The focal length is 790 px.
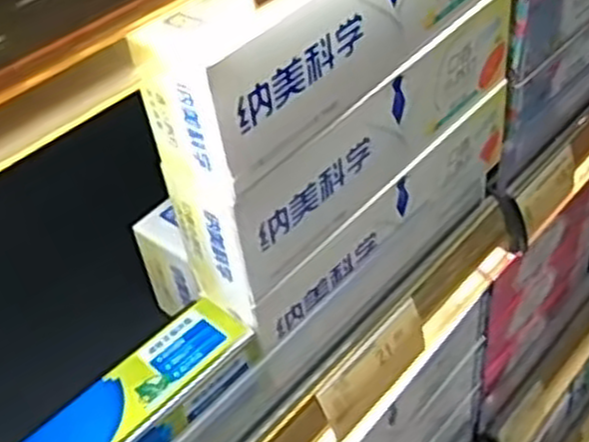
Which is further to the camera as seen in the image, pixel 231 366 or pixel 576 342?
pixel 576 342

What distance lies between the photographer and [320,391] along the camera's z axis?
0.38 metres

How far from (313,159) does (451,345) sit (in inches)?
9.55

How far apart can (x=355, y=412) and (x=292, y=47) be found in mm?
196

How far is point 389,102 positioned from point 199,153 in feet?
0.34

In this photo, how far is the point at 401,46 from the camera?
1.099 ft

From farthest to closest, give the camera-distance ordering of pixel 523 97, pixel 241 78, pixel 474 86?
pixel 523 97, pixel 474 86, pixel 241 78

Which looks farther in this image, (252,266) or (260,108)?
(252,266)

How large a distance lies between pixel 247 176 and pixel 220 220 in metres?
0.03

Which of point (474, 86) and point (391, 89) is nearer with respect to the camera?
point (391, 89)

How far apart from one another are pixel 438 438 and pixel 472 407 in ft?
0.14

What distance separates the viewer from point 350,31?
0.996ft

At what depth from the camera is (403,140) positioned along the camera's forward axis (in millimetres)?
370

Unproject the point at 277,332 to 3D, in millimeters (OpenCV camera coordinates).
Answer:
(-7, 49, 360)

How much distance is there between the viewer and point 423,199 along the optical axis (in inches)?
16.34

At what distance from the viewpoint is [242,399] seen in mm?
351

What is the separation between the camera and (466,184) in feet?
1.44

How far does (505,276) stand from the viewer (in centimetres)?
55.1

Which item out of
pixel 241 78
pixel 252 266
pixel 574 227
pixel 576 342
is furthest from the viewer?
pixel 576 342

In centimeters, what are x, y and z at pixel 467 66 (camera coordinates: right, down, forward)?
(8.7, -7.8, 39.1)

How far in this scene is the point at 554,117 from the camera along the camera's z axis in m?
0.49

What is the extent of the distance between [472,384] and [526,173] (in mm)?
191

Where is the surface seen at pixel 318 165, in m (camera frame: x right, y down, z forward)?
(0.010, -0.023, 0.327)
